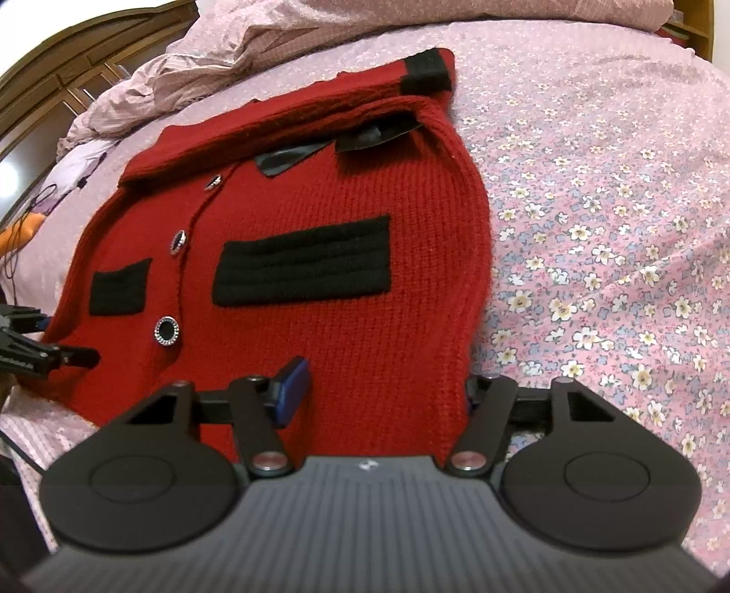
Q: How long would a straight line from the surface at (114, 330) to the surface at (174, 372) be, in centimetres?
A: Somewhere around 9.9cm.
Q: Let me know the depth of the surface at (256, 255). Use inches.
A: About 8.0in from the camera.
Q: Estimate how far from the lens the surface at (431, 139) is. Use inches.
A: The depth is 8.7in.
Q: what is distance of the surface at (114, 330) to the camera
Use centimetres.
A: Estimated at 23.1cm.
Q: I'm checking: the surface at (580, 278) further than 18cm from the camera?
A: no
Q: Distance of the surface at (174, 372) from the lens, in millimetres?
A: The depth is 194mm.
